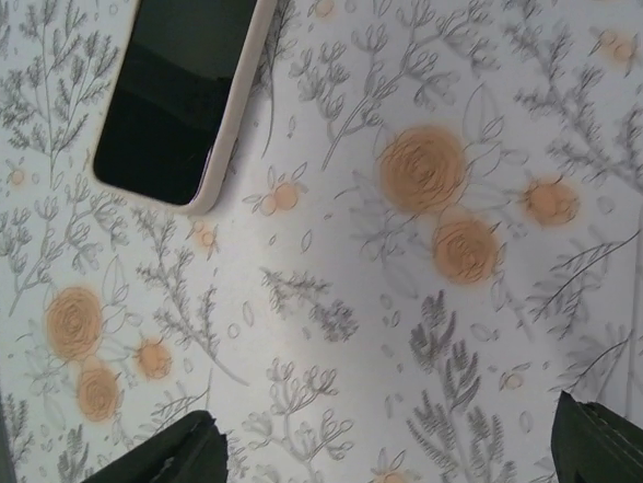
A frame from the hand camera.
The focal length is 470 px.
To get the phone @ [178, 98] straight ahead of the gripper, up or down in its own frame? It's up.
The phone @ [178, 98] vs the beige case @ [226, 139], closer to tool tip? The beige case sits closer.
